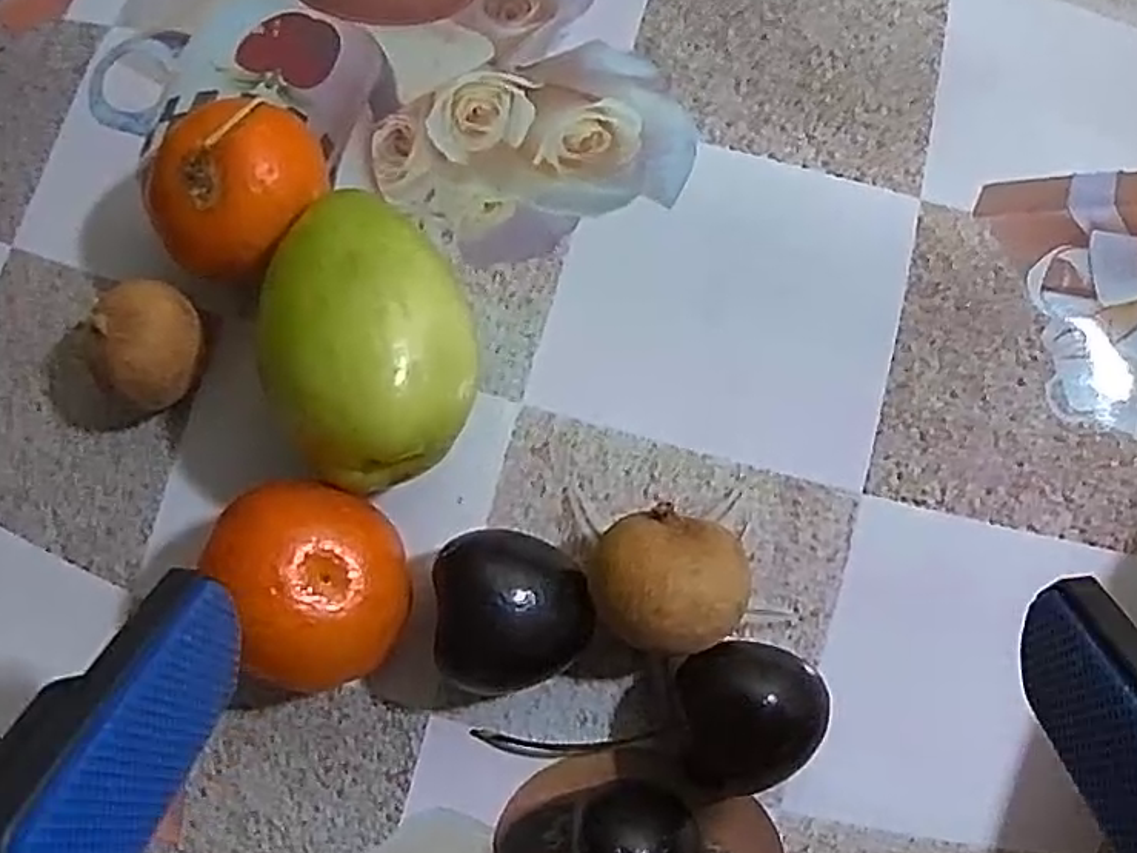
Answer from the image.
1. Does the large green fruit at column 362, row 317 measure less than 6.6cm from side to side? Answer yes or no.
yes
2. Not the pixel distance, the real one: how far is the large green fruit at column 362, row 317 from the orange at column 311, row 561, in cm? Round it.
4cm
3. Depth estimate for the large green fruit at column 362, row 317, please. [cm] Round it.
15cm
